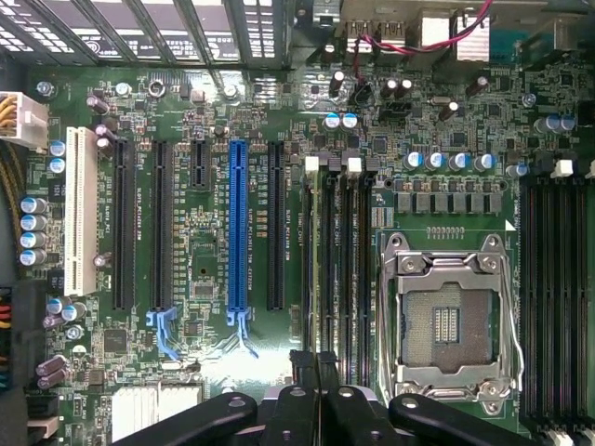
The distance between the lens and the spot at 371,313 is 20 centimetres.
The distance from the camera to the spot at 515,243 comes out to 21 centimetres.
The depth at the spot at 405,336 is 20 centimetres.
The camera is separated from the spot at 60,282 by 19 centimetres.
The range from the camera to the spot at 136,232 is 20 centimetres.
The spot at 358,106 sits 21 centimetres from the camera.
The picture puts the spot at 44,386 at a depth of 19 centimetres.
